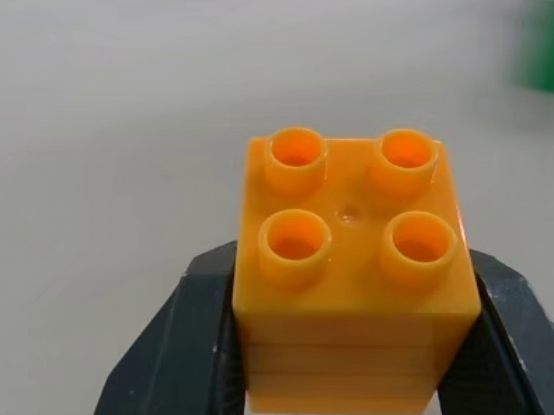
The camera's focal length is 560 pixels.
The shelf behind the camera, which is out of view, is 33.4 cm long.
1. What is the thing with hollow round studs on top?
It is a plastic toy building block.
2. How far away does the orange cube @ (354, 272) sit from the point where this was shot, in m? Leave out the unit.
0.075
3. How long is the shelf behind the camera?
33.4 cm
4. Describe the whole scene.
A gripper with two dark fingers is around an orange toy building block, above a plain, pale grey surface. A blurry green object is partly visible at the upper right edge.
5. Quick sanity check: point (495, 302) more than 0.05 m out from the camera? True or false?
true
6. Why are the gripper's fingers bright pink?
They aren't pink; the gripper's fingers are black or dark grey.
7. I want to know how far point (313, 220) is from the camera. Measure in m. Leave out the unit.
0.076
